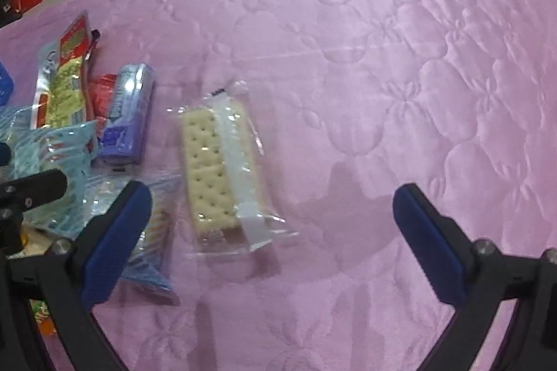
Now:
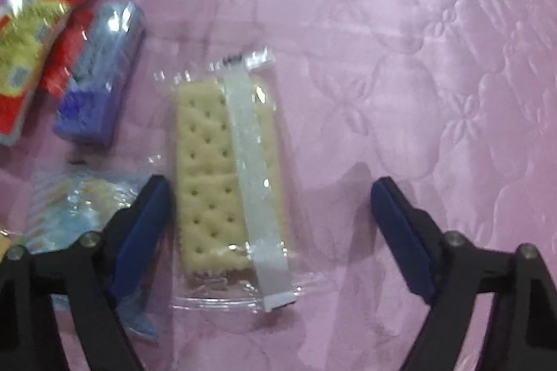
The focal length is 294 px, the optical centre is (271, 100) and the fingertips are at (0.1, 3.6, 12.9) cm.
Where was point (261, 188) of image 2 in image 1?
[241, 170]
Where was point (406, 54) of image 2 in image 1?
[352, 62]
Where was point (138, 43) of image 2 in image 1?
[152, 90]
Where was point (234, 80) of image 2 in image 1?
[219, 104]
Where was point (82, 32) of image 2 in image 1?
[109, 89]
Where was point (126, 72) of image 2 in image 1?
[146, 111]
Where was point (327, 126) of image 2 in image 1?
[290, 125]
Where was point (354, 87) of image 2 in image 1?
[309, 95]
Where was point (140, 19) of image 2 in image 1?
[150, 73]
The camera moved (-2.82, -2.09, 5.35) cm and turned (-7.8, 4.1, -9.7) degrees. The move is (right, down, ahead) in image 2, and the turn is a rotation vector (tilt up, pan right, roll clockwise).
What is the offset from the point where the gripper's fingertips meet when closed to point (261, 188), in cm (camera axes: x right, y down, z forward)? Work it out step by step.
In image 1: (241, 170)
Lens distortion: small
Without the rotation = (241, 170) rotated by (7.8, -4.1, 9.7) degrees = (213, 122)
Disparity in y = 122 - 188 = -66 px
Pixels from centre = 122 - 100 = 22 px
Depth = (focal length * move down - pixels from centre * move ahead) / disparity = (294 * (-2.09) - 22 * 5.35) / (-66) = (-614.46 - 117.7) / (-66) = -732.16 / (-66) = 11.1 cm
Right of the camera = (x - centre x) * depth / focal length = (261 - 271) * 11.1 / 294 = -0.4 cm
Down from the camera = (y - centre y) * depth / focal length = (188 - 100) * 11.1 / 294 = 3.3 cm
From the fingertips = (right, down, depth) - fingertips = (-0.4, 3.3, 11.1) - (0.1, 3.6, 12.9) = (-0.5, -0.3, -1.8) cm
Between the fingers? yes
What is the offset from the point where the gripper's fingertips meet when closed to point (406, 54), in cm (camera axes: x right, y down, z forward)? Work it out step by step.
In image 1: (352, 62)
Lens distortion: too large to triangulate
Depth by eye ~ 15.9 cm
Right of the camera ~ 7.9 cm
Down from the camera ~ -2.8 cm
From the fingertips = (right, down, depth) - fingertips = (7.9, -2.8, 15.9) - (0.1, 3.6, 12.9) = (7.8, -6.4, 3.0) cm
Between the fingers? no
